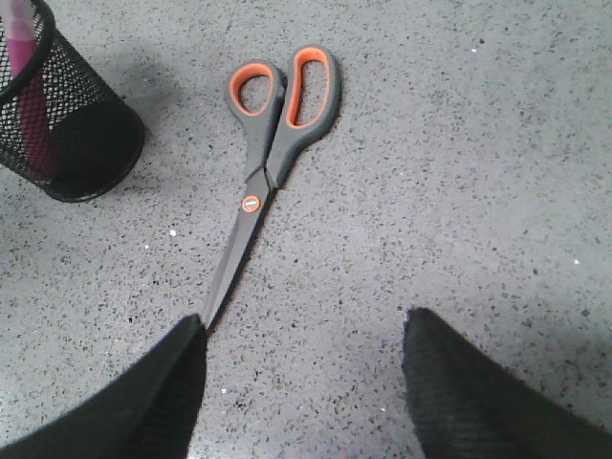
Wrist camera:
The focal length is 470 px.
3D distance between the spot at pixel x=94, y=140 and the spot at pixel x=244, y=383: 17 centimetres.
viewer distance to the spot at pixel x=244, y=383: 24 centimetres.
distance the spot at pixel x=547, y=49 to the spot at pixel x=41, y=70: 28 centimetres.
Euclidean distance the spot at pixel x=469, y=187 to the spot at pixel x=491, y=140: 3 centimetres.
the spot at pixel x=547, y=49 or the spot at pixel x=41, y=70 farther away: The spot at pixel x=547, y=49.
